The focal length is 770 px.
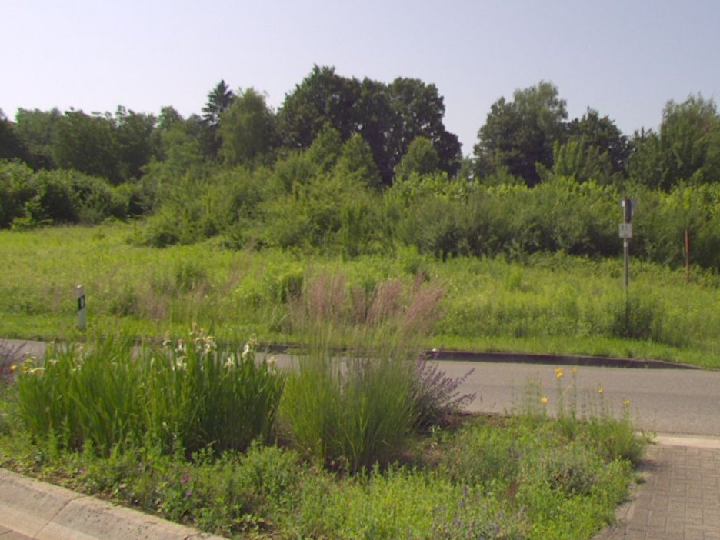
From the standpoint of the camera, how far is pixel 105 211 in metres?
53.0

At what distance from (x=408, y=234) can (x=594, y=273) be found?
6.85 metres

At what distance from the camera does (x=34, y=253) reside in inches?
1402

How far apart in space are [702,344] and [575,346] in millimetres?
3130

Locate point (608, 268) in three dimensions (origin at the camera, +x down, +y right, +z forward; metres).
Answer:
(-0.02, 7.39, 22.15)

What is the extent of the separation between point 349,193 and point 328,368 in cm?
2470

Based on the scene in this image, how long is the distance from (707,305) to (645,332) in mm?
5618

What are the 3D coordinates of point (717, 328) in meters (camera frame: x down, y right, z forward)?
(1.20, 7.39, 15.23)

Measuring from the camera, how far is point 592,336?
43.8ft

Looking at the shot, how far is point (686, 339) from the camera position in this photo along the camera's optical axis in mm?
12636

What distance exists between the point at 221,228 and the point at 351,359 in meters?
19.8

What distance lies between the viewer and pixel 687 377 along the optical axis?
396 inches

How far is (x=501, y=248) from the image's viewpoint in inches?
974

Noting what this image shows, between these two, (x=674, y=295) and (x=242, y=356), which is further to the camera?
(x=674, y=295)

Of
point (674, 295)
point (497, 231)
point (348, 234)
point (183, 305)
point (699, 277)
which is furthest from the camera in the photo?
point (348, 234)

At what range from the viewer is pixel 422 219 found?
25.5m

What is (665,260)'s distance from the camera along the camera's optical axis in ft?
75.5

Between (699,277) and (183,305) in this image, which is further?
(699,277)

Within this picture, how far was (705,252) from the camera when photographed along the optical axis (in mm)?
22544

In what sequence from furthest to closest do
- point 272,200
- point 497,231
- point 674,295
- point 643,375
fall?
point 272,200 → point 497,231 → point 674,295 → point 643,375

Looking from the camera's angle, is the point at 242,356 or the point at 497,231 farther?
the point at 497,231

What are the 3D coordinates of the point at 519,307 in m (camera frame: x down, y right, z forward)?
(0.69, 3.07, 14.49)

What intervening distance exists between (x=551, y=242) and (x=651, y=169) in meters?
16.4
